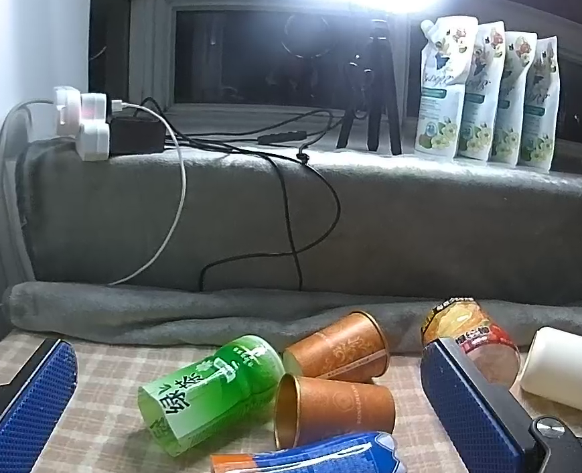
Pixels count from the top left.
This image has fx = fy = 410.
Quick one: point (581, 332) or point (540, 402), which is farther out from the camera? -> Point (581, 332).
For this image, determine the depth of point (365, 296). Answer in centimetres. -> 45.7 centimeters.
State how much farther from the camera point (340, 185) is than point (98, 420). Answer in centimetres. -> 11.7 centimeters.
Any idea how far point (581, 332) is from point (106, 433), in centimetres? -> 53.4 centimeters.
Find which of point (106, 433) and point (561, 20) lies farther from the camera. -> Point (561, 20).
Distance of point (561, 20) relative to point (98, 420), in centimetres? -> 154.9 centimeters.
